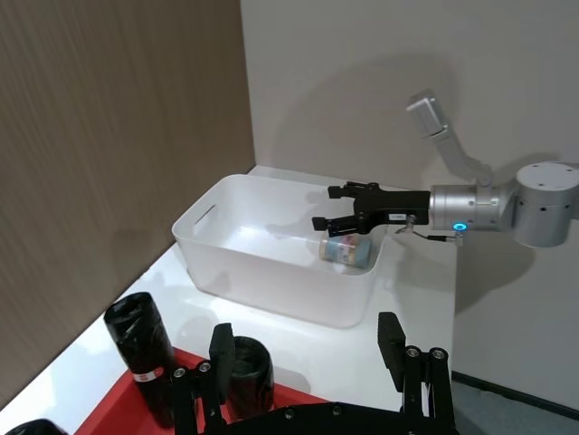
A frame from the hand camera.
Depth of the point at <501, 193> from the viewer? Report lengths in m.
0.408 metres

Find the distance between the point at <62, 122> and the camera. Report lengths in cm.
43.1 centimetres

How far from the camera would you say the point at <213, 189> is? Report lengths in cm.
61.3 centimetres

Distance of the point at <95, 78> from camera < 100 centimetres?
yes

